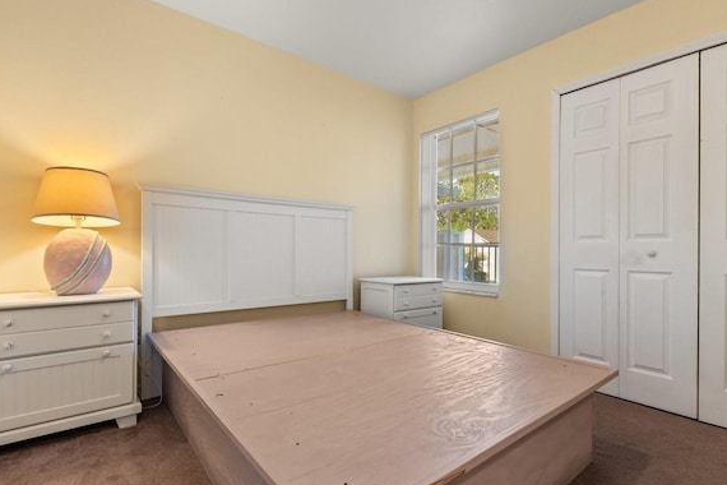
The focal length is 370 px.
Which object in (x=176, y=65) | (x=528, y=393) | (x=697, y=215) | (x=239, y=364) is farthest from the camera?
(x=176, y=65)

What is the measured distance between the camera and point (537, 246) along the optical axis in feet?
8.81

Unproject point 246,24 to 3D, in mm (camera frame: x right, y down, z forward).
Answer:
(-796, -1485, 2571)

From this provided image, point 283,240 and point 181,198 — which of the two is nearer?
point 181,198

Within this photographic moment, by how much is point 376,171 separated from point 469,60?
1191mm

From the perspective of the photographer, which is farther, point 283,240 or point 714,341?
point 283,240

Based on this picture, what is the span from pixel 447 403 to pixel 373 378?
13.6 inches

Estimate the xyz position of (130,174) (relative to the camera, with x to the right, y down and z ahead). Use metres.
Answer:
(-1.41, -0.41, 2.28)

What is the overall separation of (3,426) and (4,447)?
0.18 m

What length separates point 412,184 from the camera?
12.2 ft

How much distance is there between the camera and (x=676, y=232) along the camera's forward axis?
2020 millimetres

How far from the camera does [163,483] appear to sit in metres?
1.42

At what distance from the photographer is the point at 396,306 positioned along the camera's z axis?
286cm

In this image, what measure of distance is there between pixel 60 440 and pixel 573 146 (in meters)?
3.34

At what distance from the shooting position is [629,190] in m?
2.22

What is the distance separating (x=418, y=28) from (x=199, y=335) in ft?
8.02

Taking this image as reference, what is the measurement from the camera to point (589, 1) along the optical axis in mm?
2227

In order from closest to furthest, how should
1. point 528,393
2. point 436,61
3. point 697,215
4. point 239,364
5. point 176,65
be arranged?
point 528,393 < point 239,364 < point 697,215 < point 176,65 < point 436,61

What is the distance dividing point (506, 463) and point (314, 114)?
276cm

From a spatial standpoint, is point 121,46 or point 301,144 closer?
point 121,46

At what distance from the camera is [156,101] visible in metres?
2.38

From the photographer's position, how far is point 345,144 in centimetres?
326

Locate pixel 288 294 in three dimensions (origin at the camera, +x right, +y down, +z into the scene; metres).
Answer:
(-0.56, 0.39, 2.80)
